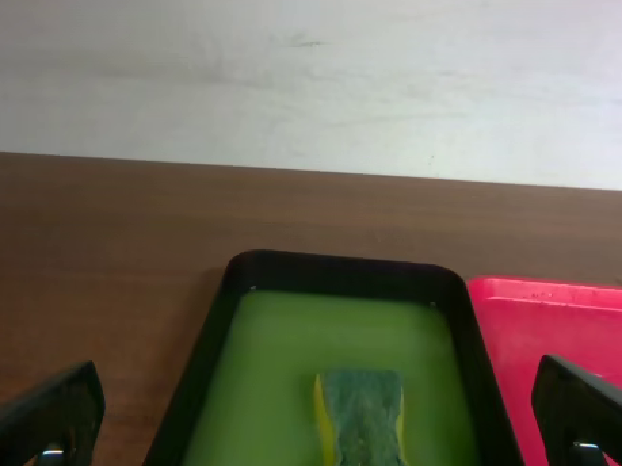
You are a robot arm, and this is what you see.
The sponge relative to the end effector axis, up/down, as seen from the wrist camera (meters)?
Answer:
0.131 down
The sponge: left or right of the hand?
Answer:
right
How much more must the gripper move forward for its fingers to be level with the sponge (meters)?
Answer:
0.119
